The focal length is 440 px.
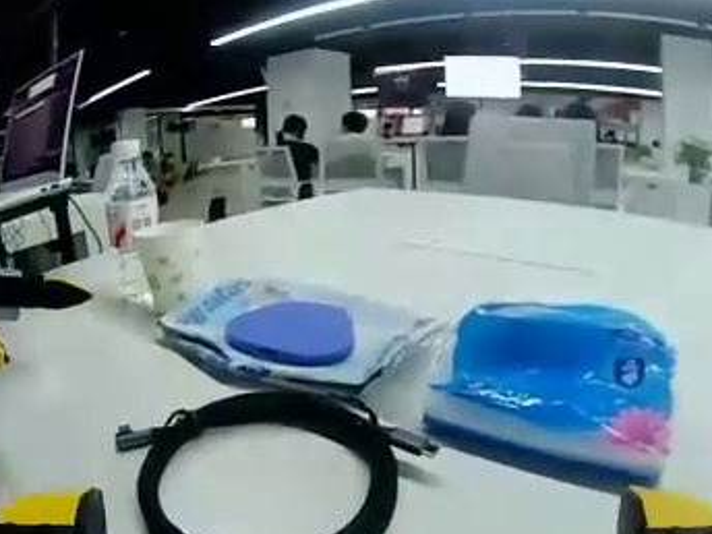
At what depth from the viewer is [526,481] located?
148 millimetres

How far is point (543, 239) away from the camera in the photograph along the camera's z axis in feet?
1.91

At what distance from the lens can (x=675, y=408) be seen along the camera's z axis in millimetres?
174

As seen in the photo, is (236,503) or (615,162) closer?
(236,503)

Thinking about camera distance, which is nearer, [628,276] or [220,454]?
[220,454]

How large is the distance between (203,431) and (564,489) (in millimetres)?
165

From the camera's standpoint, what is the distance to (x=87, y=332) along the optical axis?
1.087 ft

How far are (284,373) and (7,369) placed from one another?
23.9cm

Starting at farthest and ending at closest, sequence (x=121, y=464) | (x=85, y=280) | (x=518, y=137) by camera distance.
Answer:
1. (x=518, y=137)
2. (x=85, y=280)
3. (x=121, y=464)

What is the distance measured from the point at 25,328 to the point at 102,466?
11.31 inches

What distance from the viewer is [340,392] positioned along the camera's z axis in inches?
8.80

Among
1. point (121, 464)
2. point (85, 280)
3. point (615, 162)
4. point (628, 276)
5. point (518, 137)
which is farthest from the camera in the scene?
point (518, 137)

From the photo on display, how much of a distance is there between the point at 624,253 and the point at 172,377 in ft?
1.73

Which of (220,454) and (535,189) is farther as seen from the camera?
(535,189)

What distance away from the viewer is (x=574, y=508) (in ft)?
0.42

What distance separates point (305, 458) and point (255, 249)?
473 mm

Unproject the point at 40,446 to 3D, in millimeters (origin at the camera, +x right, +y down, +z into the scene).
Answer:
(-169, 92, 173)

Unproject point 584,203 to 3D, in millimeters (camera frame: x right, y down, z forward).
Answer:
(714, -208, 1232)

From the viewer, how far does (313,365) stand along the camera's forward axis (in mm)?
244

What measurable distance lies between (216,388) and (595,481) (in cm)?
20.1

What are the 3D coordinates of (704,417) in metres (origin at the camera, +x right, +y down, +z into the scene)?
(0.180, 0.072, 0.162)

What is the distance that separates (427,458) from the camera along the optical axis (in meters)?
0.17

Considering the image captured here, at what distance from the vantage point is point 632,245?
21.19 inches
